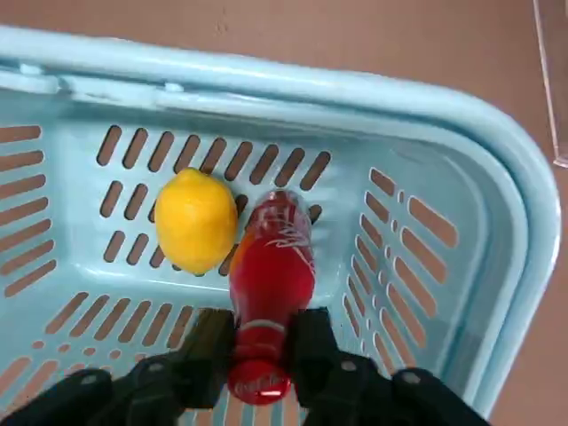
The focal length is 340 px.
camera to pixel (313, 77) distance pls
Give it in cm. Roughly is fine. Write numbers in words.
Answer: ten centimetres
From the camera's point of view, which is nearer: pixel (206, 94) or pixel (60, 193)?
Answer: pixel (206, 94)
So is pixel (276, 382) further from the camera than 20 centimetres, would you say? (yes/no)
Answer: no
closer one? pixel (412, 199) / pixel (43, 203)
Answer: pixel (412, 199)
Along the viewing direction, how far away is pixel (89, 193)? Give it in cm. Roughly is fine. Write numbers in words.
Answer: thirty centimetres
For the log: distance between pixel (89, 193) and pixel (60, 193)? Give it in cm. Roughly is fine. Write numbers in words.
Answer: two centimetres
